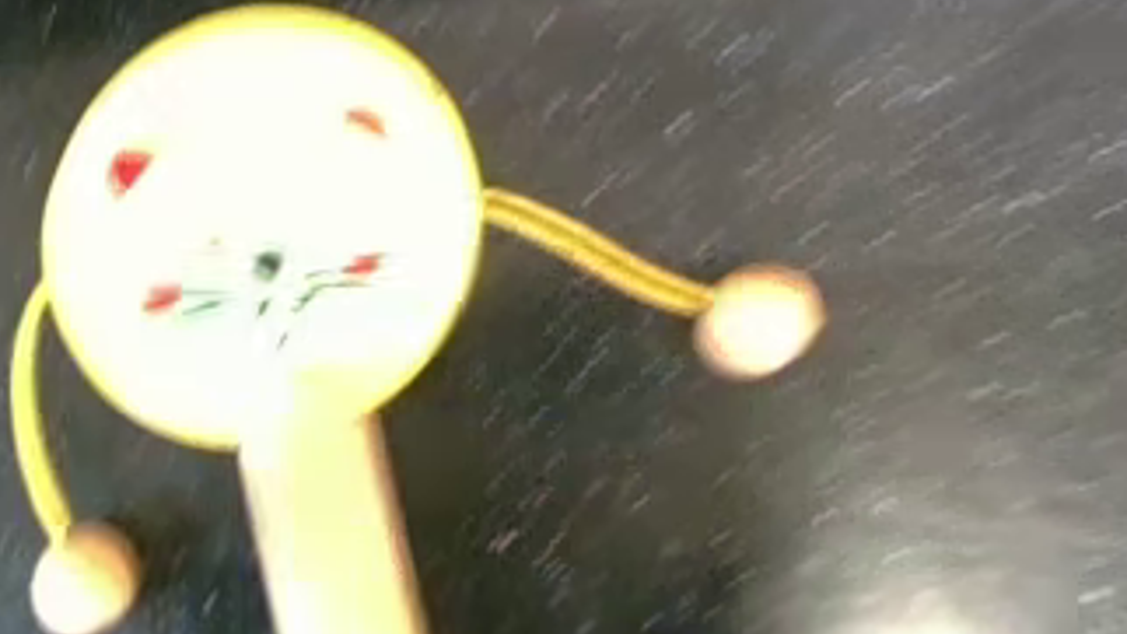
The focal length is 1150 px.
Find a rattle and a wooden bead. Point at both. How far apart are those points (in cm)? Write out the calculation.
Rattle: at (271, 211), depth ≈ 12.0 cm
Wooden bead: at (761, 327), depth ≈ 12.8 cm
Gap across the image ≈ 5.5 cm
Depth gap = 12.8 - 12.0 = 0.8 cm
Distance = √(gap across the image² + depth gap²) = √(5.5² + 0.8²) = 5.6 cm
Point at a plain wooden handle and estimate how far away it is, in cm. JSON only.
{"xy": [316, 471], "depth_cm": 11.6}
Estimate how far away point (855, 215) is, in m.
0.135
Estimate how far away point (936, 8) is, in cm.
13.6
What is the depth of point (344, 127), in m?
0.118
